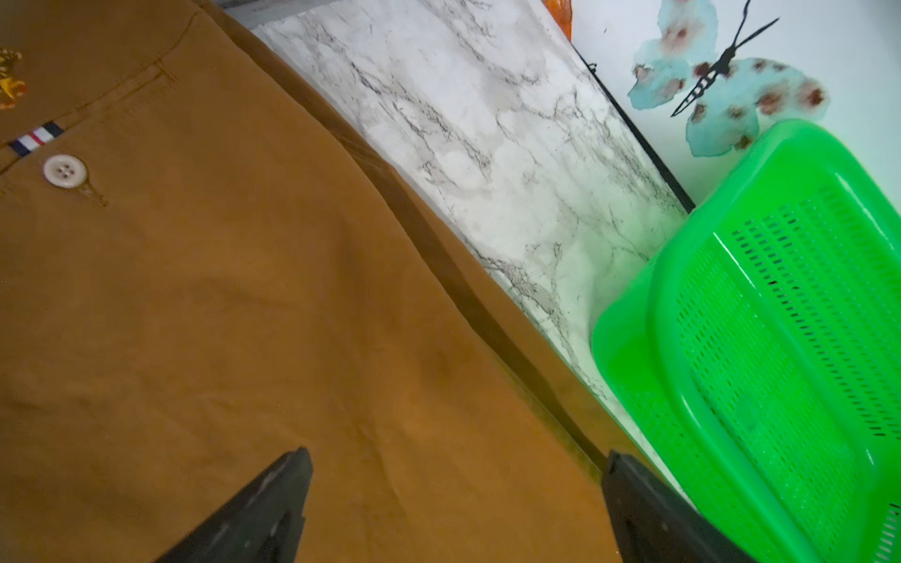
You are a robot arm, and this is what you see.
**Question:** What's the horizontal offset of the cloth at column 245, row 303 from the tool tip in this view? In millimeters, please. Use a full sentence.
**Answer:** The lateral move that lines the hand up with the cloth at column 245, row 303 is 102 millimeters left.

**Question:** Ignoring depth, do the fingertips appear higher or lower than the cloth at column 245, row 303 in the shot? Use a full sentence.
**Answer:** The fingertips are lower in the shot.

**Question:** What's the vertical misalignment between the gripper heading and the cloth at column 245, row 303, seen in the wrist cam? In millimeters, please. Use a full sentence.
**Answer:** In the eye-in-hand camera, the up/down gap between the gripper's aim and the cloth at column 245, row 303 is 11 millimeters up.

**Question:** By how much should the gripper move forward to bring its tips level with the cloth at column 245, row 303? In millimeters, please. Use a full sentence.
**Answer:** The remaining forward travel before the fingers are even with the cloth at column 245, row 303 is 72 millimeters.

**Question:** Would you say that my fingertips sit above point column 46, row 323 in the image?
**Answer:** No.

